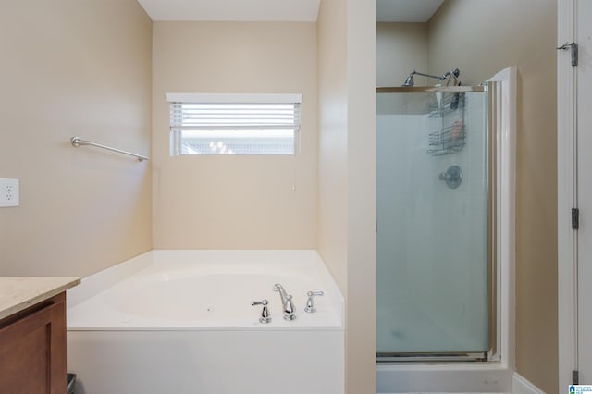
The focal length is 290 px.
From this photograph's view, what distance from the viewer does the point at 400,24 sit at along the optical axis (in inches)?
102

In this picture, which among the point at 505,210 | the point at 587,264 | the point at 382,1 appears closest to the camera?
the point at 587,264

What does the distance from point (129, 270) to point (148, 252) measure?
0.97 ft

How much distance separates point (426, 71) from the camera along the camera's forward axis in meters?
2.60

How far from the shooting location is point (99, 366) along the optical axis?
130 cm

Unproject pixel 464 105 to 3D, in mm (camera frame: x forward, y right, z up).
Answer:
(1759, 1027, 554)

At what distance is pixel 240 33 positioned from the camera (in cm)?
237

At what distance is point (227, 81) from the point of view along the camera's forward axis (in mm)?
2369

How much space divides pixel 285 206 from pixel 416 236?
1.06 meters

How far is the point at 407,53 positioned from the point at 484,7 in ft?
2.52

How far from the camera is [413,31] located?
2590 mm

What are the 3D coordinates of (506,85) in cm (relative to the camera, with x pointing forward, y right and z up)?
(162, 118, 62)

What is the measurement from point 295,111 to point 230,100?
54 cm

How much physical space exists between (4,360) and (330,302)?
51.5 inches

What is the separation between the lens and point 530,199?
153 cm

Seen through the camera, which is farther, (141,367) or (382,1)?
(382,1)

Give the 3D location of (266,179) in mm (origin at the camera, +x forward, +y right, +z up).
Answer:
(2404, -242, 142)

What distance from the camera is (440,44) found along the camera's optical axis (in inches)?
93.4

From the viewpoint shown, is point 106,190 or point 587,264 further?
point 106,190

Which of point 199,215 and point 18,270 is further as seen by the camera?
point 199,215

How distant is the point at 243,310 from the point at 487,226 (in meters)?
1.71

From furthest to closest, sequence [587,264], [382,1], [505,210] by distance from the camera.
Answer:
[382,1], [505,210], [587,264]

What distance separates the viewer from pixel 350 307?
1.29m
